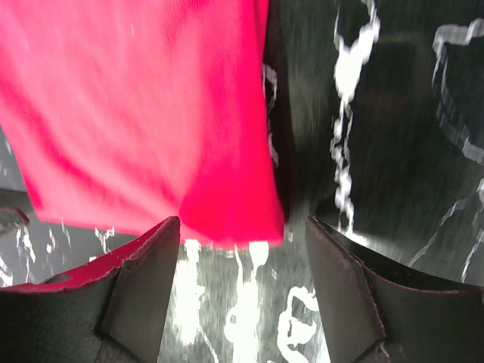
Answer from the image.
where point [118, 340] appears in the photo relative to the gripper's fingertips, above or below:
below
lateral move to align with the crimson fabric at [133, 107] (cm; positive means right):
-5.7
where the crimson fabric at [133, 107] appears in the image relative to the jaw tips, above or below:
above
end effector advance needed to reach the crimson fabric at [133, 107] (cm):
5.0
